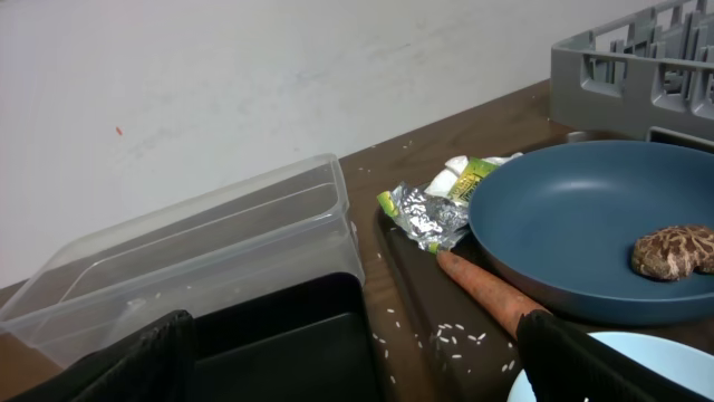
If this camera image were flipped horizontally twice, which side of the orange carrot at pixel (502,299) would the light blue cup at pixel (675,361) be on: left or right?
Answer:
Right.
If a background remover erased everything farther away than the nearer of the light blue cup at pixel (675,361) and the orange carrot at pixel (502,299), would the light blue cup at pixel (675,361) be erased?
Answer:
No.
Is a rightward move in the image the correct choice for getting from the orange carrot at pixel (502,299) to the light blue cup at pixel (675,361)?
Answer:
Yes.
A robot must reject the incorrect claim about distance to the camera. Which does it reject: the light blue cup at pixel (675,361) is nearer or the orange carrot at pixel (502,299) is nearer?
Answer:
The orange carrot is nearer.
